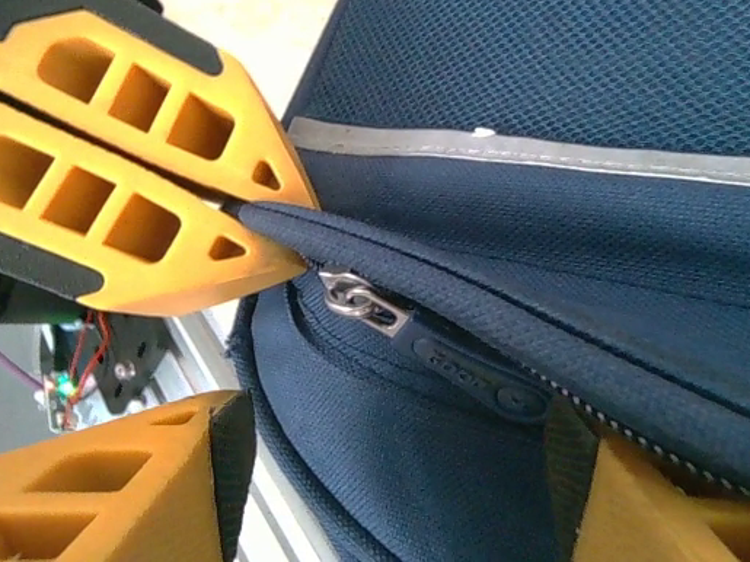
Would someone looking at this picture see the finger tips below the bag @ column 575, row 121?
yes
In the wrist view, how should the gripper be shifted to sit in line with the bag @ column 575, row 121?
right by 0.033m / up by 0.039m
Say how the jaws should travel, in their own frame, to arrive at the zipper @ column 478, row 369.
right by 0.013m / up by 0.005m / forward by 0.005m
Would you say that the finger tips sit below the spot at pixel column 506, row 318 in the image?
yes
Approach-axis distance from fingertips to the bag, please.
roughly 0.036m
